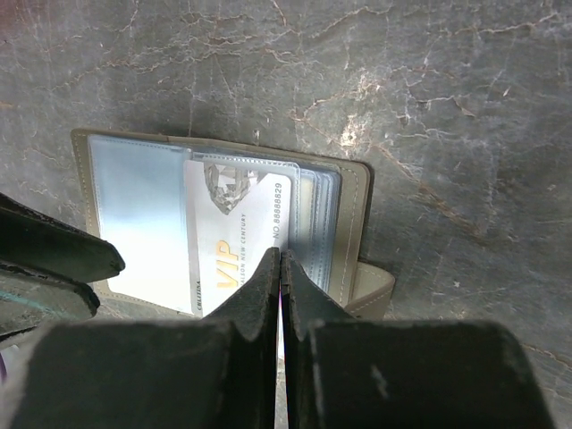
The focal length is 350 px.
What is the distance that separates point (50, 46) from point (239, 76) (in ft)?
0.505

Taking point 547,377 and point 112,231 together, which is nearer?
point 547,377

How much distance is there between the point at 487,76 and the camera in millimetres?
106

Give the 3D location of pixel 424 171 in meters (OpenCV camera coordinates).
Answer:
(0.049, -0.016, 0.123)

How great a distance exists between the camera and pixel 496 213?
11.5cm

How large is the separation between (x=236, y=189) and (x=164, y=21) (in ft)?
0.298

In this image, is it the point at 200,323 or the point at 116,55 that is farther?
the point at 116,55

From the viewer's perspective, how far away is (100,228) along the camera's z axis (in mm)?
197

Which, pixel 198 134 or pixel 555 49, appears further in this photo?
pixel 198 134

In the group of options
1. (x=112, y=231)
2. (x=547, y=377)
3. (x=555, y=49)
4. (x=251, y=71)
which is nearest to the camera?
(x=555, y=49)

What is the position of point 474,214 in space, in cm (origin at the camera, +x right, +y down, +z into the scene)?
(6.5, 0.0, 11.9)

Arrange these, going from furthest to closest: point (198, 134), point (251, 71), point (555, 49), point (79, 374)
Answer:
point (198, 134), point (251, 71), point (555, 49), point (79, 374)

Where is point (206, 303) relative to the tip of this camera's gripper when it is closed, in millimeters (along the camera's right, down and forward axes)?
(-39, 28, 34)

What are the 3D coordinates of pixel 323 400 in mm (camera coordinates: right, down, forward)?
(3, 16, 31)

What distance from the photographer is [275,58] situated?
14.2cm

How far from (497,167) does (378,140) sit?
0.131 ft

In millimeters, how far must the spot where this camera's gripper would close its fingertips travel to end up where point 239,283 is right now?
32

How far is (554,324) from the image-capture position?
11.5cm

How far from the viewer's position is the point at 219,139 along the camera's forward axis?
0.553 ft

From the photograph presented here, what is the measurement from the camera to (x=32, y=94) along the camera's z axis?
0.248 m

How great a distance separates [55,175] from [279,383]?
261 millimetres

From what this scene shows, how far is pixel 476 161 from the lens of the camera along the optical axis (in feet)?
0.374

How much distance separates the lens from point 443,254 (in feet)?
0.420

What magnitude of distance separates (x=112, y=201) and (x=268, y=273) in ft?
0.387

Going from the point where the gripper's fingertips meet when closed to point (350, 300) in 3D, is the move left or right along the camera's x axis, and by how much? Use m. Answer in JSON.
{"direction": "right", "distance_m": 0.030}

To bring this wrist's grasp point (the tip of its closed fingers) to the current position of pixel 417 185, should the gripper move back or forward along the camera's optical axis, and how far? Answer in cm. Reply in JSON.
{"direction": "back", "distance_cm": 2.3}

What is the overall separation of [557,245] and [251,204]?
110 millimetres
